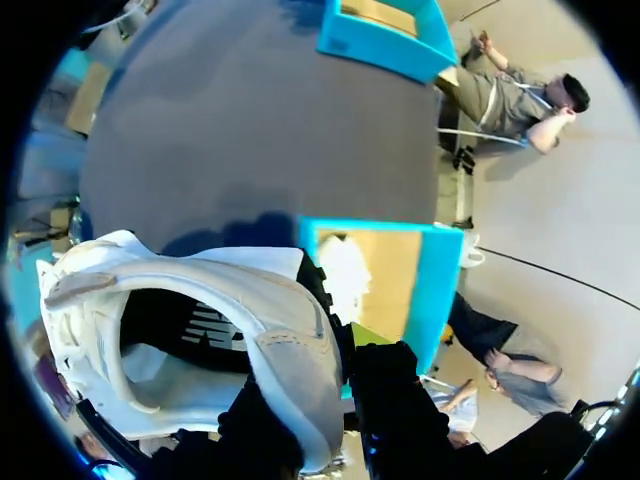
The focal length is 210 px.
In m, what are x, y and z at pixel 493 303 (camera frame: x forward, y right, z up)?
(1.222, 1.208, -0.436)

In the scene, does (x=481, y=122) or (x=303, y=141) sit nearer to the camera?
(x=303, y=141)

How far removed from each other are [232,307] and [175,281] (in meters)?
0.030

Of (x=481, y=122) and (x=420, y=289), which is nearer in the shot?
(x=420, y=289)

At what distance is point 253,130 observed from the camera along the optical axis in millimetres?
348

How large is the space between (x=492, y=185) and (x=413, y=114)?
1227 millimetres

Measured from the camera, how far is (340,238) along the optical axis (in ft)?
1.352

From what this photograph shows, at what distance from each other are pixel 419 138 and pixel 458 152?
50.12 inches

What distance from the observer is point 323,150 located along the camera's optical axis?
395 millimetres

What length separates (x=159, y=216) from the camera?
0.325m

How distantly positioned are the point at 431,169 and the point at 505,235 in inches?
45.40

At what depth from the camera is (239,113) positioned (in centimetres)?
33.1

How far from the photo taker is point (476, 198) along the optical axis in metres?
1.362

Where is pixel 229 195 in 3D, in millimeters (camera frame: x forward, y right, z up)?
(364, -203, 98)

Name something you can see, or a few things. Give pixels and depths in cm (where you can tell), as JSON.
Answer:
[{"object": "shoe", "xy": [201, 320]}, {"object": "box", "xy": [430, 271], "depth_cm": 45.4}]

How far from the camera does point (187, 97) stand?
283mm

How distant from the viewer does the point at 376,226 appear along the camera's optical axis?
1.003 ft

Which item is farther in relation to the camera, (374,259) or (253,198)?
(374,259)
